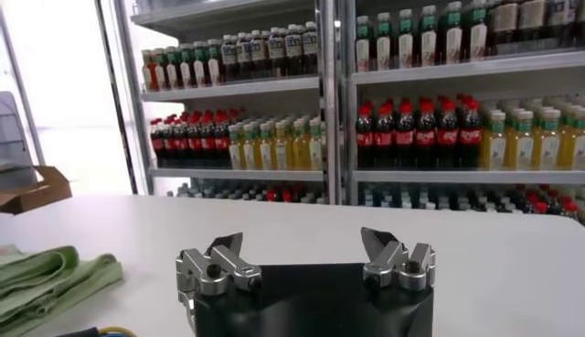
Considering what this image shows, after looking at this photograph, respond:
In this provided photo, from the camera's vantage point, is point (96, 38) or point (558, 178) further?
point (96, 38)

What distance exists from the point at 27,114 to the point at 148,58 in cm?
192.9

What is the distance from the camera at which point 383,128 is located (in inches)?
42.44

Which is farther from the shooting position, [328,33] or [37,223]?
[328,33]

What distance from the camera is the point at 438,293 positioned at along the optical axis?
1.167 feet

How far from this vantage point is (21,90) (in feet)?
7.947

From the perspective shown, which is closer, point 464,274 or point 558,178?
point 464,274

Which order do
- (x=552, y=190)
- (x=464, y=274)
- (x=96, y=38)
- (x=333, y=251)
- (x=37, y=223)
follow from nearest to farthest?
(x=464, y=274)
(x=333, y=251)
(x=37, y=223)
(x=552, y=190)
(x=96, y=38)

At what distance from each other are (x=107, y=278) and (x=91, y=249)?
144 mm

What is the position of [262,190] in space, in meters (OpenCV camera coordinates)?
(-0.160, 0.098, 1.457)

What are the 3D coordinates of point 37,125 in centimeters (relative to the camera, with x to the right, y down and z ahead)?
(-218.2, -36.9, 250.1)

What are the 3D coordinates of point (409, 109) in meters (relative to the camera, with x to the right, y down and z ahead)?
(0.401, -0.213, 1.056)

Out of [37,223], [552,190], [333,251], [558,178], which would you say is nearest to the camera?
[333,251]

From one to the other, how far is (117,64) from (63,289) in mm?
2169

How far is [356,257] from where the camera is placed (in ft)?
1.451

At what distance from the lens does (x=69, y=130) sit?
2.406 metres

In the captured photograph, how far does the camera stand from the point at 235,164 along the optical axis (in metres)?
1.294

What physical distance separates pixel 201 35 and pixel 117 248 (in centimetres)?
130.8

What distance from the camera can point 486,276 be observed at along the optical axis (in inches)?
14.94

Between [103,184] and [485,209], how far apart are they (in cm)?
266.1

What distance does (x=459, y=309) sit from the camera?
0.327m

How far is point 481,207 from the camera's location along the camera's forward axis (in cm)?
108.1

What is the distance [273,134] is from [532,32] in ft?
3.037
